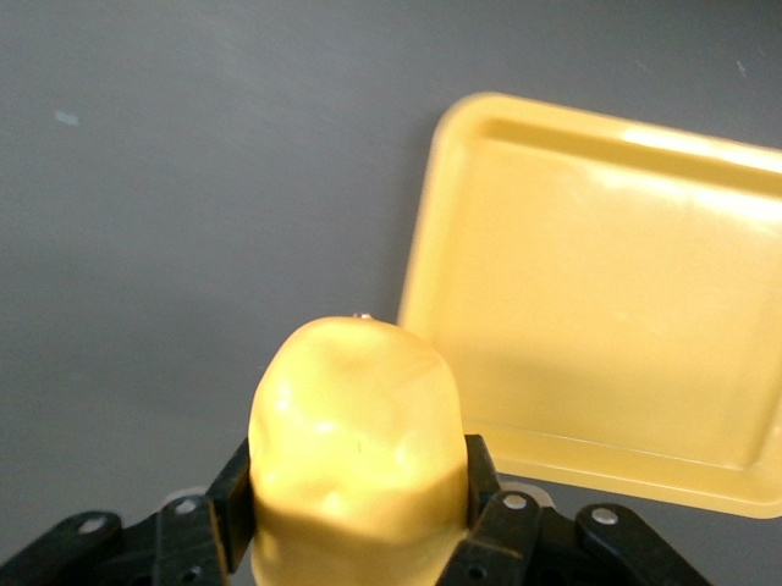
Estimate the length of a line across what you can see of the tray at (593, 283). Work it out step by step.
True span ~ 26.4 cm
Edges: (577, 485), (641, 123)
Span in pixels = sqrt((641 - 577)**2 + (485 - 123)**2) = 368 px
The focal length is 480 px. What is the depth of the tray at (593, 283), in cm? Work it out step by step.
Depth = focal length * true span / span in pixels = 480 * 26.4 / 368 = 34.4 cm
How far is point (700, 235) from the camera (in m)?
0.346
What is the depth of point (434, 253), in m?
0.330
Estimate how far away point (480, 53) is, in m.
0.329
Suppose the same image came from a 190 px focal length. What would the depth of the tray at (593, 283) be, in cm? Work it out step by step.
Depth = focal length * true span / span in pixels = 190 * 26.4 / 368 = 13.6 cm
